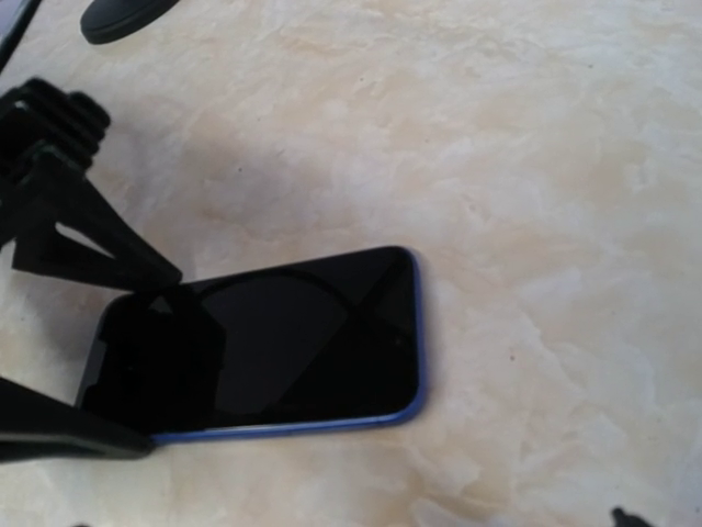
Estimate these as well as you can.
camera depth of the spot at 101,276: 238 mm
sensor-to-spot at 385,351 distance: 187 mm
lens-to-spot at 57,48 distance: 492 mm
